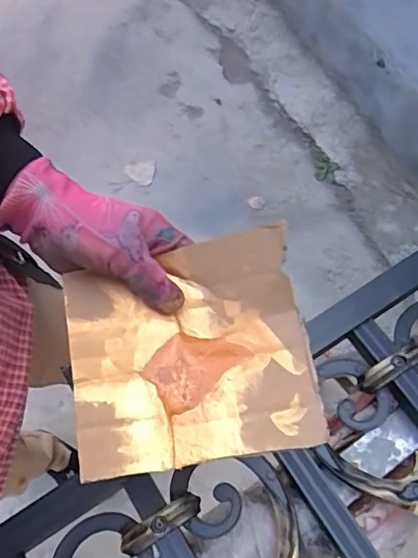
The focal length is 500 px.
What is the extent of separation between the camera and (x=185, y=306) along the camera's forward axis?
341mm

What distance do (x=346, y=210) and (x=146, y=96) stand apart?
696 mm

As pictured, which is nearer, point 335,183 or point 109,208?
point 109,208

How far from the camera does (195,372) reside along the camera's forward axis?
12.88 inches

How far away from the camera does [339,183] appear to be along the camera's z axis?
1.444 metres

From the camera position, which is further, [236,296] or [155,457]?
[236,296]

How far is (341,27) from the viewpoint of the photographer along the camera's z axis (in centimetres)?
146.2

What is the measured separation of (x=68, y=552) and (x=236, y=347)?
0.267 meters

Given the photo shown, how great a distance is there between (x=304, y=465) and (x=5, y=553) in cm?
28.1

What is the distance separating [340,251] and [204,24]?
2.928ft

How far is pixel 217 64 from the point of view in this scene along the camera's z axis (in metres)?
1.624

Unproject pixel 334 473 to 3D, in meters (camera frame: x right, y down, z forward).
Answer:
(0.116, 0.181, 0.468)

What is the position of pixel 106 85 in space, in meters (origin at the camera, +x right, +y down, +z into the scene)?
(-0.321, -0.605, 1.562)

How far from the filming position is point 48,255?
0.323m

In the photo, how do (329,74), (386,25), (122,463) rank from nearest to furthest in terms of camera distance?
1. (122,463)
2. (386,25)
3. (329,74)

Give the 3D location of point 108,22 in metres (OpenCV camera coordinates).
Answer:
(-0.329, -0.829, 1.624)

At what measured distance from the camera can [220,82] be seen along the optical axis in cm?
158.9

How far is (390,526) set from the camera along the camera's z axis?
476 millimetres

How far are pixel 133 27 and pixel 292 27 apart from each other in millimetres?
515

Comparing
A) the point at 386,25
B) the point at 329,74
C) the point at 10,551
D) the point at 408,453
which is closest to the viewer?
the point at 10,551

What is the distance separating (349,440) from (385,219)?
1052 millimetres

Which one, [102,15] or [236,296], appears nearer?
[236,296]

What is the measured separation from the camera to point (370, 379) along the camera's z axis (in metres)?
0.492
